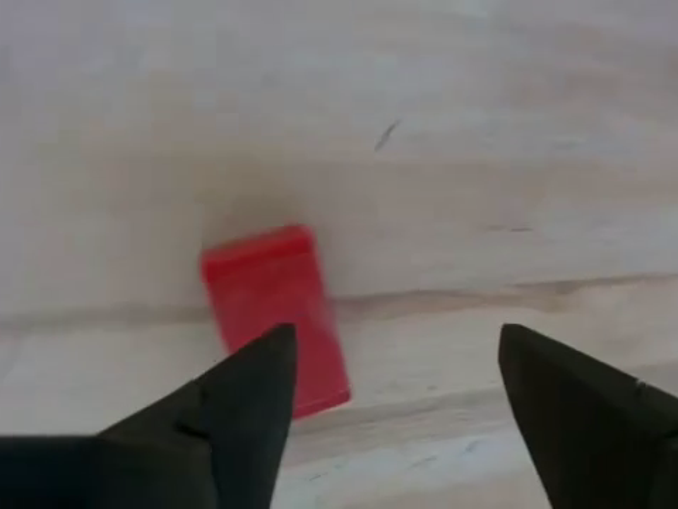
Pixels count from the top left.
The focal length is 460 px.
What distance is the point at 415,120 from the camera at? In cm, please. -> Roughly 15.2 centimeters.
the point at 20,324 further from lens than the point at 305,427
Write 1 for yes and 0 for no. -> 0
How far away from the viewer does the point at 302,366 sit? In cm, please. -> That's 14.8 centimeters.
Depth reading at the point at 407,265? In cm, please. -> I'd say 16.7 centimeters.
how far away is the point at 362,108 from the point at 302,366
In cm, please. -> It's about 8.5 centimeters.
Tell me the distance from the viewpoint to the point at 92,361. In cm, please. -> Looks like 14.7 centimeters.
